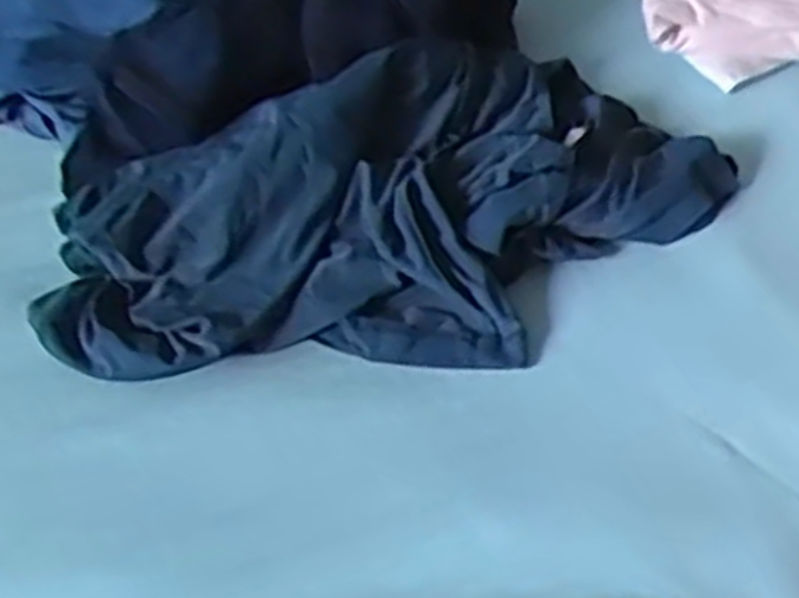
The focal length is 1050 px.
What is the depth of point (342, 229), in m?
0.485
